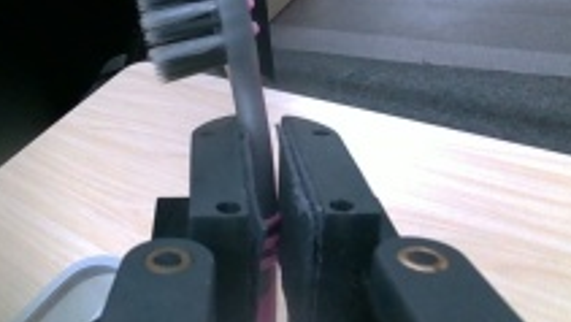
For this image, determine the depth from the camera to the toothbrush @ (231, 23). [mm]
88 mm.
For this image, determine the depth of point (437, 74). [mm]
1633 mm.
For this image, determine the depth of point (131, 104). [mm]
584 mm.
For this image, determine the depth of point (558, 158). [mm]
434 mm.
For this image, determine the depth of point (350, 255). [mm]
80 mm.
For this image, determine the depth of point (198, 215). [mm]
77 mm.
